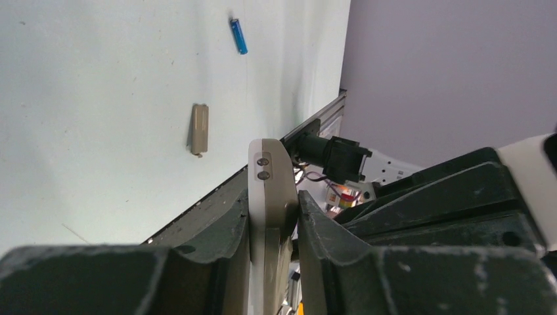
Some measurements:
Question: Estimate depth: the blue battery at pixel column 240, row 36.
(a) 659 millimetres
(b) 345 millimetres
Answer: (b)

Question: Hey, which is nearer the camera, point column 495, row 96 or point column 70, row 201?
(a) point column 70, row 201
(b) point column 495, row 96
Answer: (a)

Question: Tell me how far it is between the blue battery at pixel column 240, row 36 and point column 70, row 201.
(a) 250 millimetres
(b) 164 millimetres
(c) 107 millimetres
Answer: (a)

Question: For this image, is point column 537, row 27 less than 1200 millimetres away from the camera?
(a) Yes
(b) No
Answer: (a)

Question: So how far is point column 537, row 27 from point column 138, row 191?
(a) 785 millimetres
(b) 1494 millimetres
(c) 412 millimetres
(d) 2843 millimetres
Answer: (a)

